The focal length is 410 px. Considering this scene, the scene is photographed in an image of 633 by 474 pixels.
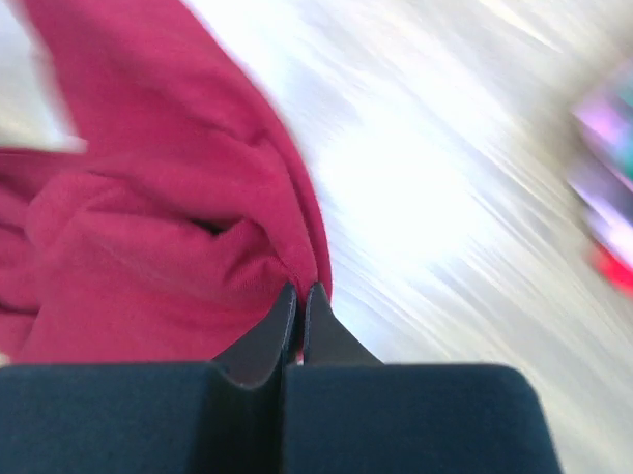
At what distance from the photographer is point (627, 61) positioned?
0.272 meters

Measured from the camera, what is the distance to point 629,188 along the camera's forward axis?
27.6cm

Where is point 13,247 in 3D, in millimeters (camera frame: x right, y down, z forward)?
(-194, 7, 260)

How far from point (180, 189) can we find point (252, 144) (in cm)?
4.9

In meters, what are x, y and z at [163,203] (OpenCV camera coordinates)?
(-0.089, -0.020, 0.237)

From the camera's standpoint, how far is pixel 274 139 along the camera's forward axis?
24.7 cm

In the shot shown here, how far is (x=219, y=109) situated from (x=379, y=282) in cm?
16.1

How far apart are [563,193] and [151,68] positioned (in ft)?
0.936

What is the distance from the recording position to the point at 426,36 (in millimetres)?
264

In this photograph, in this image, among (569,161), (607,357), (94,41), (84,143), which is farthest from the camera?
(607,357)

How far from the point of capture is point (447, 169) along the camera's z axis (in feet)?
0.929

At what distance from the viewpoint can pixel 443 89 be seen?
0.272 metres

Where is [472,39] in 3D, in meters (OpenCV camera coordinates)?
(0.104, -0.131, 0.266)

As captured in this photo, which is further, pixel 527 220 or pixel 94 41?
pixel 527 220

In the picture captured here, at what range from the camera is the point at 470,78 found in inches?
10.67

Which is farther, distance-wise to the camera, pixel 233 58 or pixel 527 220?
pixel 527 220

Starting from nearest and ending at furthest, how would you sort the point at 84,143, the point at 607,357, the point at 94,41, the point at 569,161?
the point at 94,41 < the point at 84,143 < the point at 569,161 < the point at 607,357

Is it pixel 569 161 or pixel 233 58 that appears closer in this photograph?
pixel 233 58

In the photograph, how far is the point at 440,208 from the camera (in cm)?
28.9

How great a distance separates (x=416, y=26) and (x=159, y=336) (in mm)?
255

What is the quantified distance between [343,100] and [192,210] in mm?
123

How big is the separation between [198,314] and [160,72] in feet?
0.459

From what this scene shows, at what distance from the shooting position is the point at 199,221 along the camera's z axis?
0.784 ft
